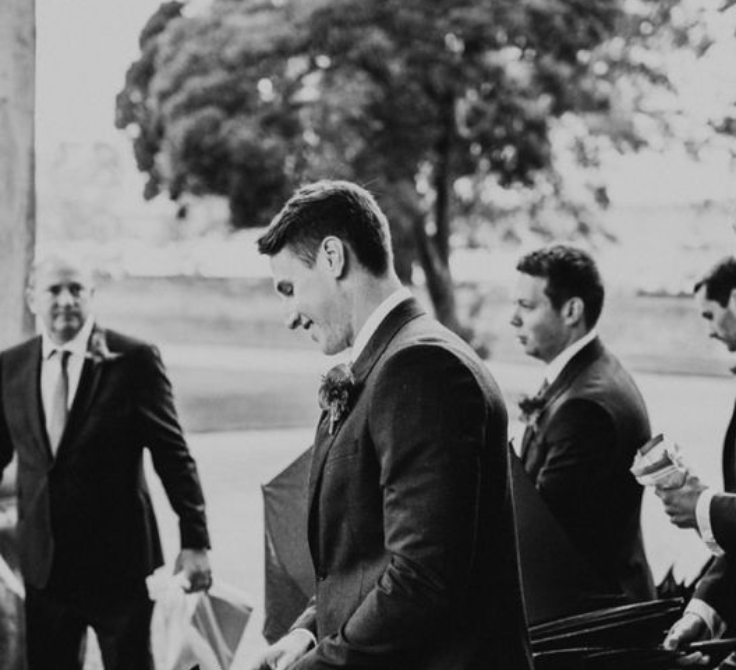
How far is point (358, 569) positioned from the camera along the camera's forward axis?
2139mm

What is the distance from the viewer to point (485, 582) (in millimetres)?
2124

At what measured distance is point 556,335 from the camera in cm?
354

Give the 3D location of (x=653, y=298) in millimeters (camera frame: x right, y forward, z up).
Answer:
(4501, 19835, 571)

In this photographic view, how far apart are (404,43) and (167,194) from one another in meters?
3.86

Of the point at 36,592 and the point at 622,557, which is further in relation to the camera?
the point at 36,592

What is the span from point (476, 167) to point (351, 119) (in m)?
2.68

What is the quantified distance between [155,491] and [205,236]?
4.64 metres

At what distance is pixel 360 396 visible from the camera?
213 cm

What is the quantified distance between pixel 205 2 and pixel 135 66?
134 centimetres

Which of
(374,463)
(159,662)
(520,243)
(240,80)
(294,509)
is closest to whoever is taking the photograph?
(374,463)

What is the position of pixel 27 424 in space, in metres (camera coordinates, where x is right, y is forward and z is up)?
(-1.10, 4.12, -0.29)

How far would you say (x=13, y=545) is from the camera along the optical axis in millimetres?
5293

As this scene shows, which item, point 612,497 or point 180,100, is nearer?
point 612,497

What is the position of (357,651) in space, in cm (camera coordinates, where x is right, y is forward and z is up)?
(-2, 206, -51)

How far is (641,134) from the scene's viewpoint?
63.2 feet

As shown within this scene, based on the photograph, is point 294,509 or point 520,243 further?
point 520,243

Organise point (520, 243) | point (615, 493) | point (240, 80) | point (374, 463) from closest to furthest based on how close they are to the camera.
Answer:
1. point (374, 463)
2. point (615, 493)
3. point (240, 80)
4. point (520, 243)

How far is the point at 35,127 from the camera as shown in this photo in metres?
5.41

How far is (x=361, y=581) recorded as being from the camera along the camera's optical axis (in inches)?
83.8

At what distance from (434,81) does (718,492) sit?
48.1 ft

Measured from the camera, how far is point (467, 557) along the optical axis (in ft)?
6.60

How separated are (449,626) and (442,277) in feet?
52.3
